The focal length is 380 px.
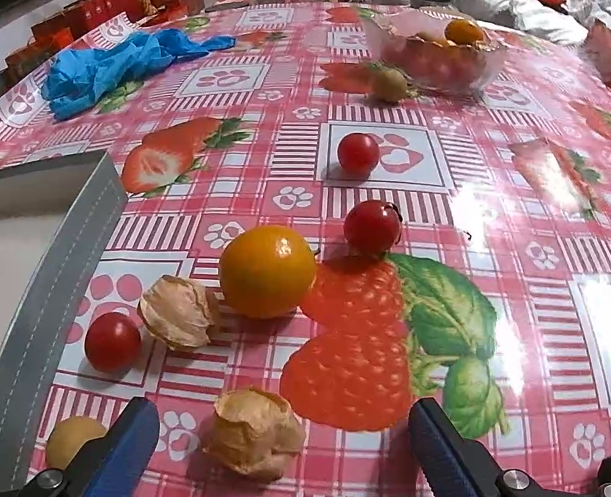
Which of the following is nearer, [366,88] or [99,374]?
[99,374]

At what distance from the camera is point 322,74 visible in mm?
303

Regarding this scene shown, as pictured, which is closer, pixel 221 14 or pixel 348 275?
pixel 348 275

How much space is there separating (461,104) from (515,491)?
0.916 ft

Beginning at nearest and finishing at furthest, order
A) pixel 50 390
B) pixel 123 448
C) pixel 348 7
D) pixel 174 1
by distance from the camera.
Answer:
pixel 123 448 < pixel 50 390 < pixel 348 7 < pixel 174 1

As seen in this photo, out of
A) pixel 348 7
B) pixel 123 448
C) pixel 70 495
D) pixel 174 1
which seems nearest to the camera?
pixel 70 495

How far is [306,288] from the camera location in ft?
0.436

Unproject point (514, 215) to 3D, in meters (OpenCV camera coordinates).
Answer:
(0.112, -0.021, 0.181)

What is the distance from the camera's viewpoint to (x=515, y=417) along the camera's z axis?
0.111m

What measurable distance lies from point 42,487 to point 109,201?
0.151 meters

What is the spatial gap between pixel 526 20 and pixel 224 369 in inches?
74.37

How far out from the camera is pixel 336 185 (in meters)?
0.197

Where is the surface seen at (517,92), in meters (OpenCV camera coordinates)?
(0.201, -0.154, 0.296)

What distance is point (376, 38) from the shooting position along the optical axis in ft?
0.883

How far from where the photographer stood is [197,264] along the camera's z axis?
0.164m

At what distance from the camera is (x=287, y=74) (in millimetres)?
307

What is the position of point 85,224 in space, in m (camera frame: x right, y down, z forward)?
(-0.101, -0.014, 0.154)

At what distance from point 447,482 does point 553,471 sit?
6.1 cm

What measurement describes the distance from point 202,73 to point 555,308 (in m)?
0.339

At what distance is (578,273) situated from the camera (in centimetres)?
15.5

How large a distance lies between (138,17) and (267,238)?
2.573 metres

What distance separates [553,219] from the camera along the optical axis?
18.0cm

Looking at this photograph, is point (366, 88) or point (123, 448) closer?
point (123, 448)
